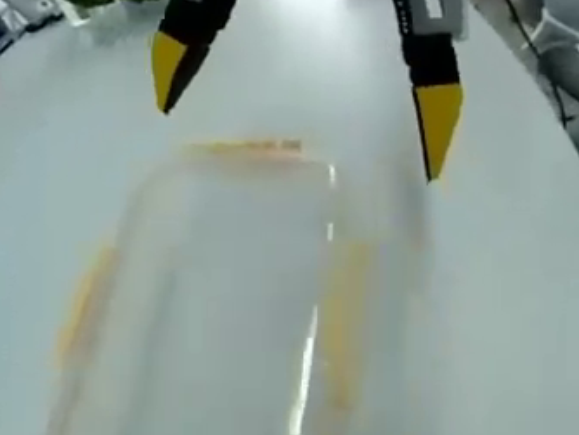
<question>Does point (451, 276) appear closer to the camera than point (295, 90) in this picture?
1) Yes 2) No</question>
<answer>1</answer>
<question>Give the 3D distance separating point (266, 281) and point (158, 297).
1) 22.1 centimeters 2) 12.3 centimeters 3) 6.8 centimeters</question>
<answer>3</answer>
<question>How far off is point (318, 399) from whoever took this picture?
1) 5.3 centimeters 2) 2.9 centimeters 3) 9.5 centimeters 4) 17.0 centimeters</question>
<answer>4</answer>
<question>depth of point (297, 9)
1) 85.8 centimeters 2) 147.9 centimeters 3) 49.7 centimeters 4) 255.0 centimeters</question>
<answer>3</answer>
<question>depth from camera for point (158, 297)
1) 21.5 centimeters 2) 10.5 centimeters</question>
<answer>1</answer>
